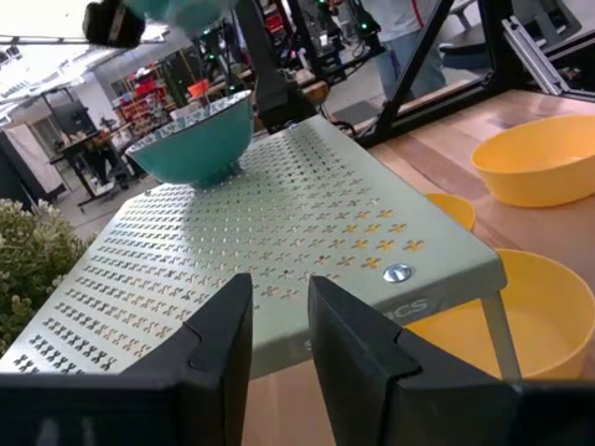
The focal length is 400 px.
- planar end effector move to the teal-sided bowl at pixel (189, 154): left 5.9cm / up 0.2cm
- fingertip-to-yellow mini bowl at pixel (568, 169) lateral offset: right 25.4cm
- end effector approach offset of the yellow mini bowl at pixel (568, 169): 23.4cm
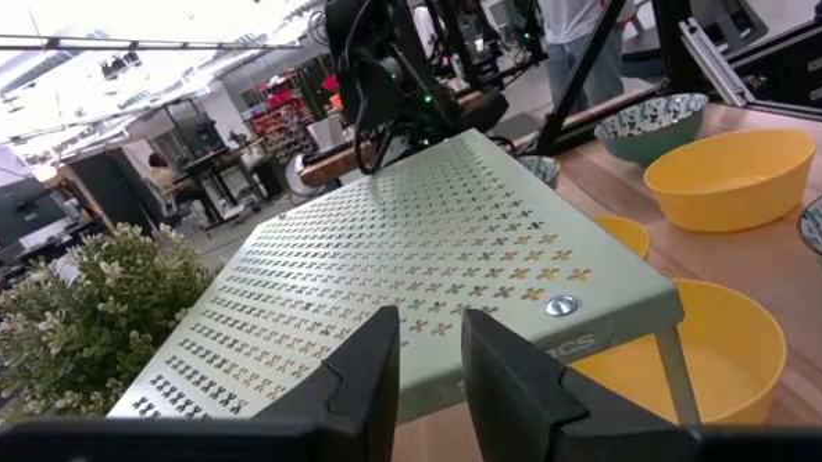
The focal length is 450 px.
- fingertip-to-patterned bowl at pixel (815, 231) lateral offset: right 25.1cm
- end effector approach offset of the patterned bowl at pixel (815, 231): 17.1cm
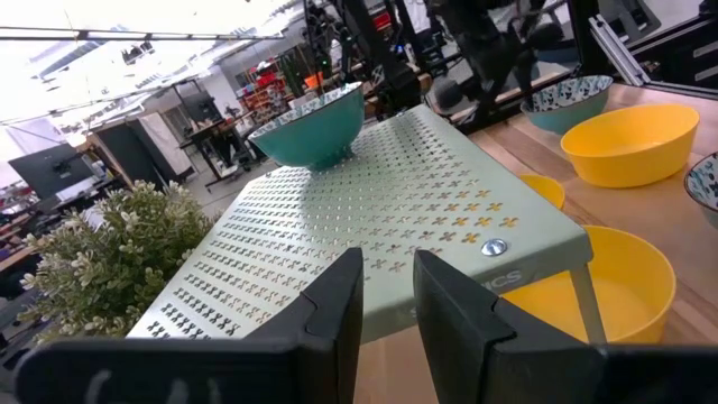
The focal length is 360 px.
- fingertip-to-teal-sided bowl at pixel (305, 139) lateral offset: left 6.0cm
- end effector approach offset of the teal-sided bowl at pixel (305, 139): 21.7cm
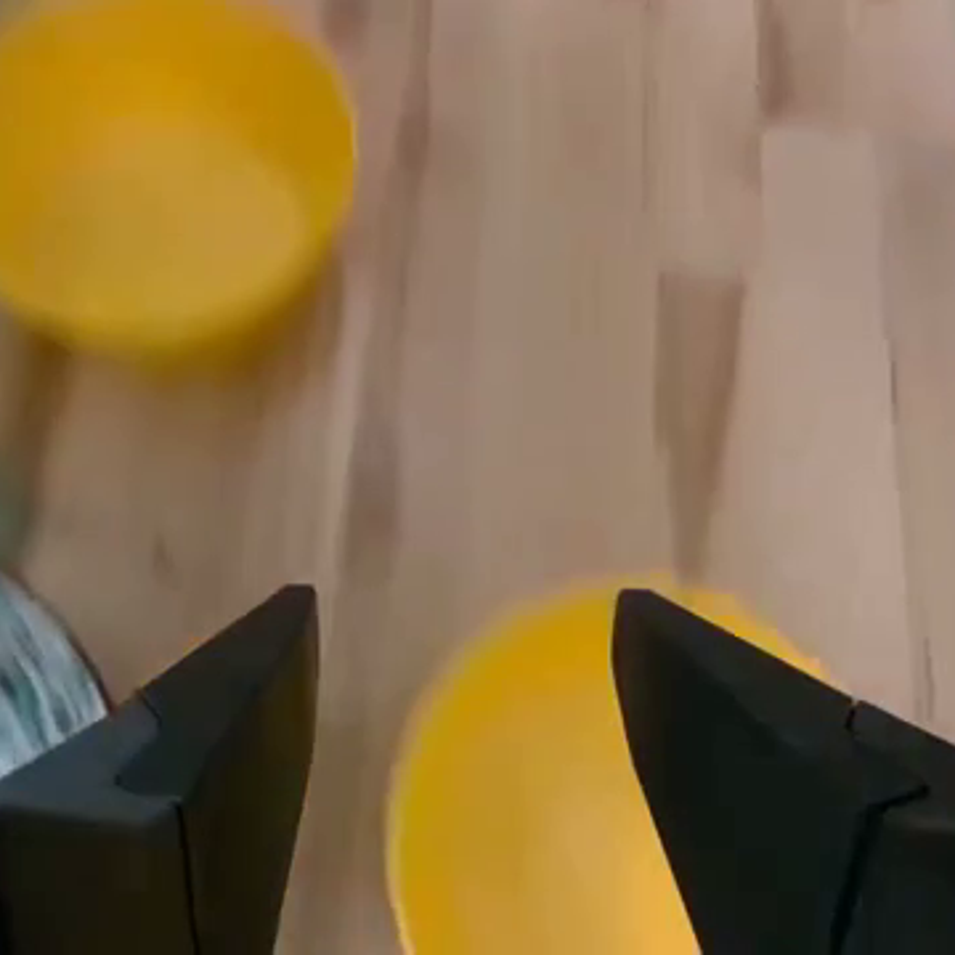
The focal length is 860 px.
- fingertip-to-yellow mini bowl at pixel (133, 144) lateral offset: left 10.0cm
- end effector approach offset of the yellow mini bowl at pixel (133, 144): 20.8cm
